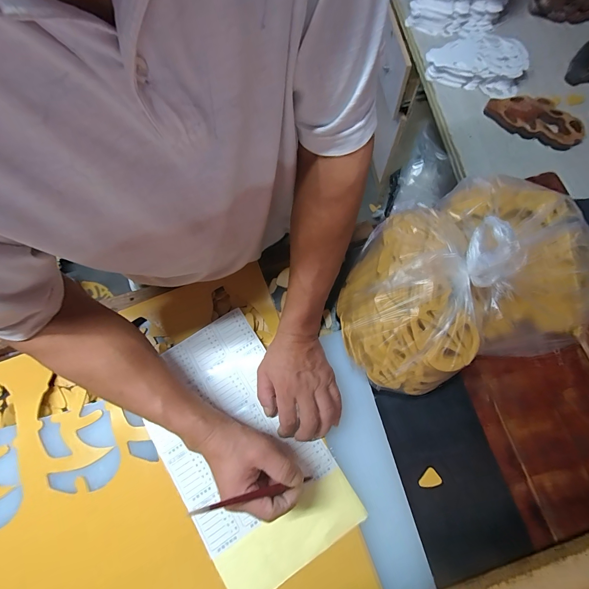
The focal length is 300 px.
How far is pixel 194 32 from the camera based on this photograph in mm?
187

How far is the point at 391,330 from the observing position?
1.316ft

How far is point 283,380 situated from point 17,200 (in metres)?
0.30

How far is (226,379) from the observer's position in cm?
45.6

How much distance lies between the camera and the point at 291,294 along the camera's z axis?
15.84 inches

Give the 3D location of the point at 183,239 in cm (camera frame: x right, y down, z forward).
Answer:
(-11.2, -5.5, 31.9)

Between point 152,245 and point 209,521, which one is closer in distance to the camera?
point 152,245

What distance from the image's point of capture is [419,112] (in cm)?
103.4

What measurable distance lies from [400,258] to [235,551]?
1.479 feet

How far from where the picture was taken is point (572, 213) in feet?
1.46

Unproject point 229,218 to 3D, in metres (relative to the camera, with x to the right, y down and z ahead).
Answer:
(-0.067, -0.079, 0.328)

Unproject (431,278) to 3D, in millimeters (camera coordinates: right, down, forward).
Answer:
(178, -20, 380)

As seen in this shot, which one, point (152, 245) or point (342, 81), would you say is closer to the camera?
point (342, 81)

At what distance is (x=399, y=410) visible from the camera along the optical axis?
459 millimetres

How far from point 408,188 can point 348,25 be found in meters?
1.00

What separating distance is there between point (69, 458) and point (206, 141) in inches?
18.79

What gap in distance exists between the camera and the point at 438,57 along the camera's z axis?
0.76 metres

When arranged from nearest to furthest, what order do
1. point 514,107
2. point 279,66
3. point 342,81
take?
point 279,66, point 342,81, point 514,107

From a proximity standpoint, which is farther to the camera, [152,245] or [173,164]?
[152,245]

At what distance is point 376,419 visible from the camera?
0.43 metres

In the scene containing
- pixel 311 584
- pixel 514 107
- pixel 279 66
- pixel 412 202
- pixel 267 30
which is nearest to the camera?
pixel 267 30

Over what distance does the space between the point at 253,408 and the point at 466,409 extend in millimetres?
325

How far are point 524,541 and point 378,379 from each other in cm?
28.9
